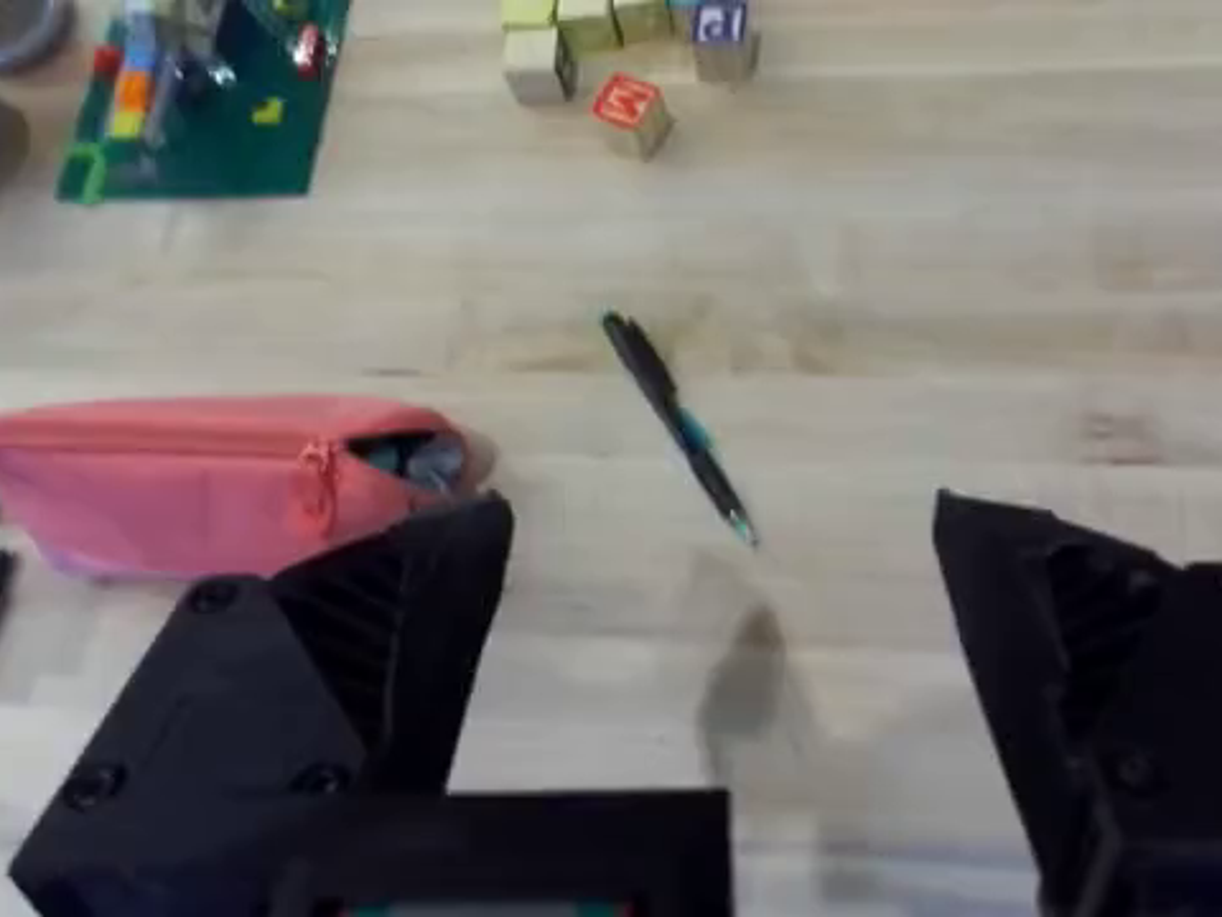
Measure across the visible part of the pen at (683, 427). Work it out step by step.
Physical size ≈ 14.3 cm
Endpoints: (610, 311), (757, 543)
Size in pixels = sqrt((757 - 610)^2 + (543 - 311)^2) = 275 px
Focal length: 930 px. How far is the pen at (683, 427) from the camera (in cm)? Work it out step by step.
Depth = focal length * physical size / size in pixels = 930 * 14.3 / 275 = 48.4 cm
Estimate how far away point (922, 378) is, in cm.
46.2
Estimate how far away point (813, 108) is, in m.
0.520
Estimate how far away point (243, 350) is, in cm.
51.5
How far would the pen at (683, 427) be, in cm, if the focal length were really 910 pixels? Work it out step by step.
Depth = focal length * physical size / size in pixels = 910 * 14.3 / 275 = 47.3 cm
